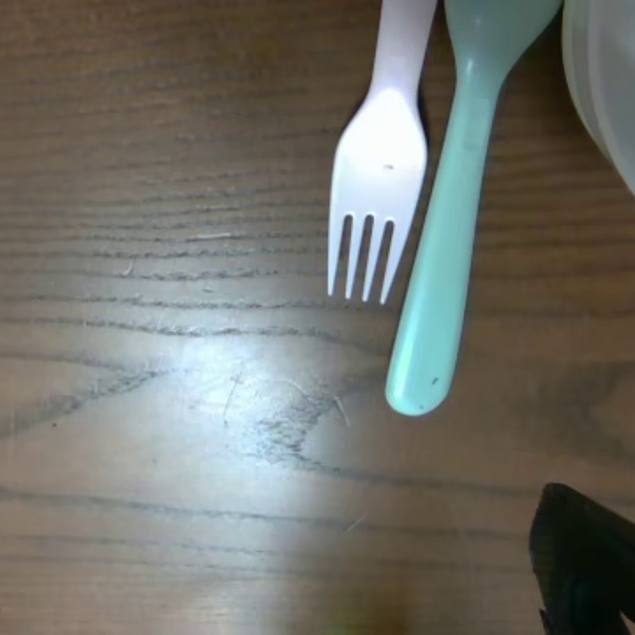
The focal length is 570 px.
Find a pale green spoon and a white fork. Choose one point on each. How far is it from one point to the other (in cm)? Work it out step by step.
Pale green spoon: at (496, 27), depth ≈ 14.4 cm
White fork: at (383, 143), depth ≈ 15.7 cm
Difference across the image ≈ 3.7 cm
Depth difference = 15.7 − 14.4 = 1.3 cm
Straight-line distance = √(difference across the image² + depth difference²) = √(3.7² + 1.3²) = 3.9 cm
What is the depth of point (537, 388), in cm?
18.8
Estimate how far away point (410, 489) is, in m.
0.209
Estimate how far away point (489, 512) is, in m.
0.209
